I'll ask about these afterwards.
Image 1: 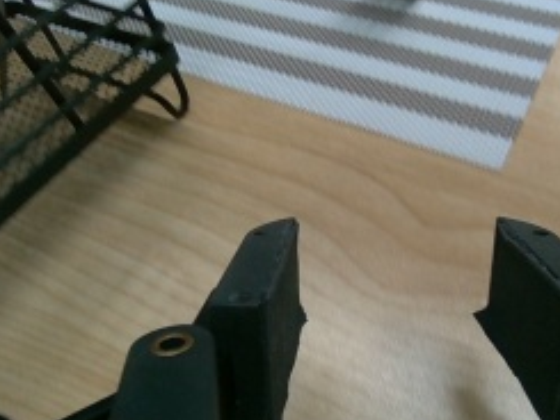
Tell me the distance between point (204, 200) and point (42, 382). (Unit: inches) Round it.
Straight line: 3 inches.
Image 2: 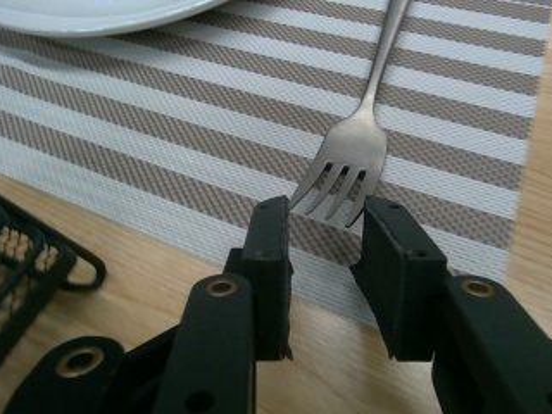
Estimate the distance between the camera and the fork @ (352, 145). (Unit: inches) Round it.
It's about 5 inches away.
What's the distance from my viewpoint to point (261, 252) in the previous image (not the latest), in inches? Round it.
It's about 3 inches away.
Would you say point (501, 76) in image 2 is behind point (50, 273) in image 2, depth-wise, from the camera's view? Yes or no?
yes
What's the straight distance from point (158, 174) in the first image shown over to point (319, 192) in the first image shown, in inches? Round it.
approx 2 inches
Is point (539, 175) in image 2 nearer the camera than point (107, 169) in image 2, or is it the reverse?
Point (539, 175) in image 2.
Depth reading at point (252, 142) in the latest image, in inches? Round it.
6 inches or so.
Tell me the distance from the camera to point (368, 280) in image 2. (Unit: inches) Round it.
Point (368, 280) in image 2 sits about 4 inches away.
